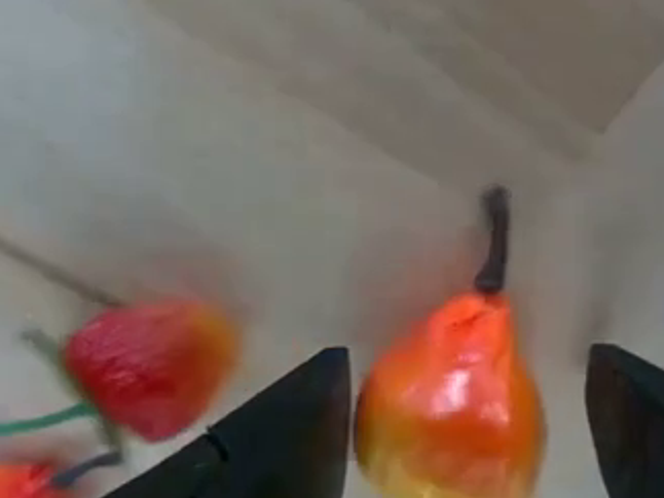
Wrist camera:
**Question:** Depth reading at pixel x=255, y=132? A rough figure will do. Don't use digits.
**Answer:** ninety-nine millimetres

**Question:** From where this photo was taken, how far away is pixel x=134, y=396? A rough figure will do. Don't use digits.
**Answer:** one hundred five millimetres

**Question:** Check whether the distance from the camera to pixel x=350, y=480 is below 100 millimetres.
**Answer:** no

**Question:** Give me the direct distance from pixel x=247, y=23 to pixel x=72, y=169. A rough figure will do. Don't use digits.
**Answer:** thirty-eight millimetres

